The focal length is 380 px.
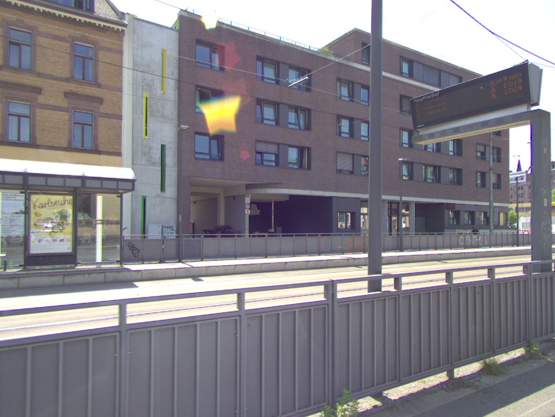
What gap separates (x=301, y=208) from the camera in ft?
111

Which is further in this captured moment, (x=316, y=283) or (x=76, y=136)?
(x=76, y=136)

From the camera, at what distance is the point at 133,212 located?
72.7 ft

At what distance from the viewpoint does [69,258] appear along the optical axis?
11463 mm

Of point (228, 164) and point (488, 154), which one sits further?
point (488, 154)

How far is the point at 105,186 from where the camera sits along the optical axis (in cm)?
1053

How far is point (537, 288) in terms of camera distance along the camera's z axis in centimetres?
448

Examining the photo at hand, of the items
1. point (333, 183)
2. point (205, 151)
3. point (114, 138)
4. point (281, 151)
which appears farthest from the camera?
point (333, 183)

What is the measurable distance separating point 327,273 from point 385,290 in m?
3.31

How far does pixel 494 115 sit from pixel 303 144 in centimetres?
2425

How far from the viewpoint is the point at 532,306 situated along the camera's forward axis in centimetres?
437

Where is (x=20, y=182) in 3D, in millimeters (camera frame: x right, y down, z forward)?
(-6598, -635, 9353)

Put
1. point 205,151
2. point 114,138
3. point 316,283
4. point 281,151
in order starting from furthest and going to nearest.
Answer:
point 281,151
point 205,151
point 114,138
point 316,283

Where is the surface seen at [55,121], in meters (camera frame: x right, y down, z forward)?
(-12.00, -4.48, 19.82)

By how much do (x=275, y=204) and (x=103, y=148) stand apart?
19.0 m

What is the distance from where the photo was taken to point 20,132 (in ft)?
63.5

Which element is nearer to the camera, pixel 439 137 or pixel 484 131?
pixel 484 131

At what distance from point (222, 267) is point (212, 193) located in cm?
2189

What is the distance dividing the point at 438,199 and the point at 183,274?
1310 inches

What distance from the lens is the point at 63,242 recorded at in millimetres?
11384

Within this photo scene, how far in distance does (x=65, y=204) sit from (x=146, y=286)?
4261mm

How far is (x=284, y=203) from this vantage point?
3601 centimetres

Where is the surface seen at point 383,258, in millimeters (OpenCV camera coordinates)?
(4511, 2069, 16417)
